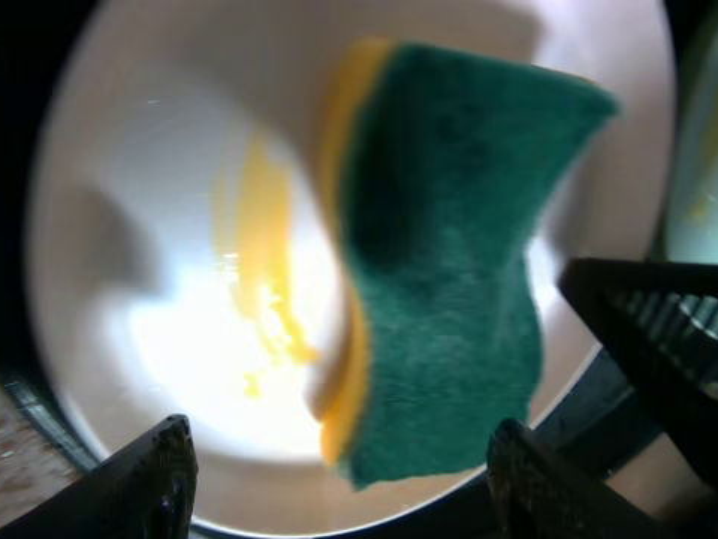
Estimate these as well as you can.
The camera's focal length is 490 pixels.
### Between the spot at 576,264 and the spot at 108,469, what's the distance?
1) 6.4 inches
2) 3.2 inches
1

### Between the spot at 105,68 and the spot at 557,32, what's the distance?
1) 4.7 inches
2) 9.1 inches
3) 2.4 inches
1

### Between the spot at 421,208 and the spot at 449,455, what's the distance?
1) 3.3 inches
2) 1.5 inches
1

